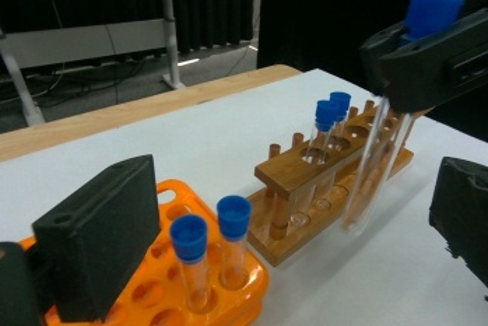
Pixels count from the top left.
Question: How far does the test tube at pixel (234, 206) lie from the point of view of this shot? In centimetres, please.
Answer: About 14.6 cm

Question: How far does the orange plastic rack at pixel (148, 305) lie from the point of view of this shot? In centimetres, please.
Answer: About 17.1 cm

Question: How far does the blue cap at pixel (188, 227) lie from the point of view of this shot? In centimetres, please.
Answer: About 13.4 cm

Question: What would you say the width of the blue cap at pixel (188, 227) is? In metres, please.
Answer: About 0.014 m

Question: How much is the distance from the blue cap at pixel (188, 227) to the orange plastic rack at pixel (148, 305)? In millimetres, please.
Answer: About 73 mm

